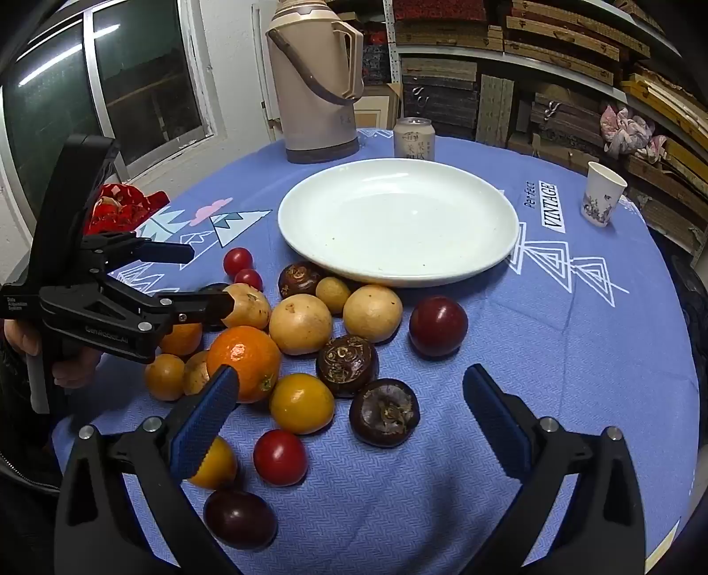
How far does the beige thermos jug at 317,89 sit from pixel 562,167?
Answer: 534 mm
Depth of the beige thermos jug at 317,89 from the viewer?
Answer: 369 mm
Pixel 455,356 — depth?
Answer: 179 mm
